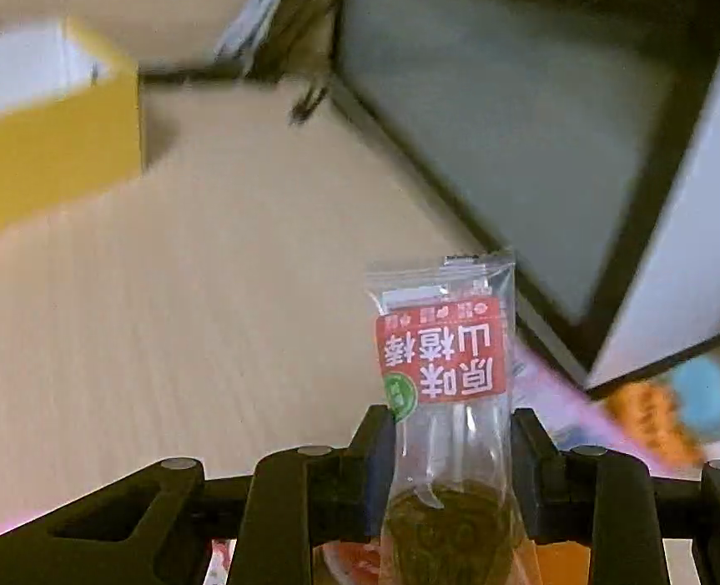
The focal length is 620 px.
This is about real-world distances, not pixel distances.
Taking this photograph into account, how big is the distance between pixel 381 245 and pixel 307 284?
0.199 feet

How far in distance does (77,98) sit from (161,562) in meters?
0.37

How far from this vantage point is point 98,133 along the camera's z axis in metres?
0.40

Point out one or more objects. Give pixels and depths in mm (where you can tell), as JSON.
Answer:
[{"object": "wooden desk", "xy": [113, 349], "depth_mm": 320}, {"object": "dark monitor", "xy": [530, 15]}, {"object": "clear snack packet", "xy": [446, 357]}, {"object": "yellow open box", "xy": [4, 140], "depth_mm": 343}]

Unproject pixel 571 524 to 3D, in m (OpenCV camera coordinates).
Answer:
(0.034, 0.038, 0.095)

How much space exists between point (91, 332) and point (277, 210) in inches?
6.10

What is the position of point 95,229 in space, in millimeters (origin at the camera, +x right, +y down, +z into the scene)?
(-178, -41, 396)

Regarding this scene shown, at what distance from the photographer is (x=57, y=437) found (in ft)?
0.90

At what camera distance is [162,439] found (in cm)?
28.1

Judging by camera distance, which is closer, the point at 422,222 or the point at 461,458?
the point at 461,458

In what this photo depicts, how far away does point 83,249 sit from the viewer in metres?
0.38

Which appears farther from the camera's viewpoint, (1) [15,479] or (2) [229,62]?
(2) [229,62]

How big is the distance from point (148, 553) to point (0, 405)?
0.871 ft

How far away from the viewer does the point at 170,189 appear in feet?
1.43

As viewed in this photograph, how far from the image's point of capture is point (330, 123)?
525mm

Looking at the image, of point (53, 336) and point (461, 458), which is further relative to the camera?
point (53, 336)

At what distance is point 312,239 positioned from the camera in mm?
404

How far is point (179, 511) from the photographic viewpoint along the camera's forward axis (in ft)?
0.28
